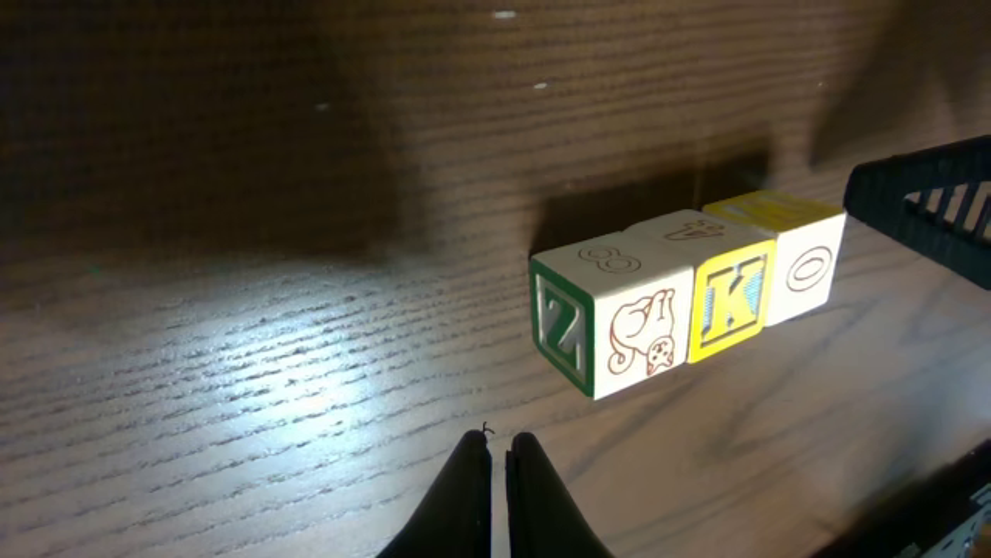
Does a 30 mm opening suffice to grasp the plain whitish block seen at x=610, y=287 across its width? Write 1 for yes and 0 for no. 0
What is the distance between the camera and the plain whitish block seen at x=610, y=287? 114 mm
